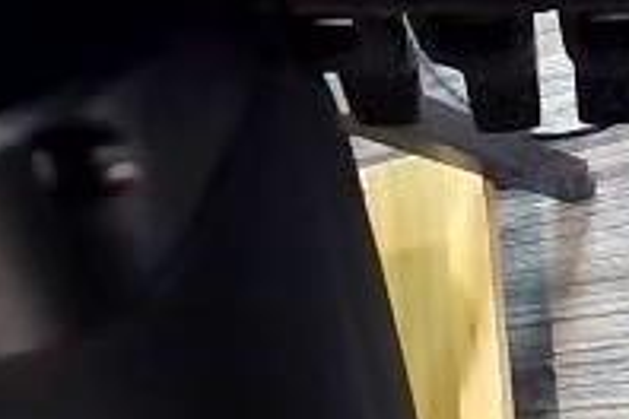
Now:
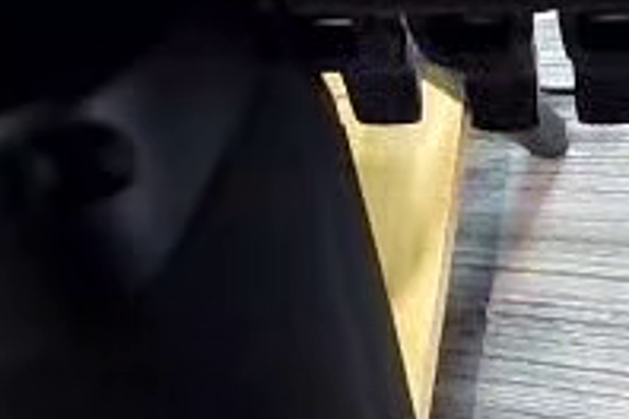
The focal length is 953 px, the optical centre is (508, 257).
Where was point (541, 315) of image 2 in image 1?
[608, 358]
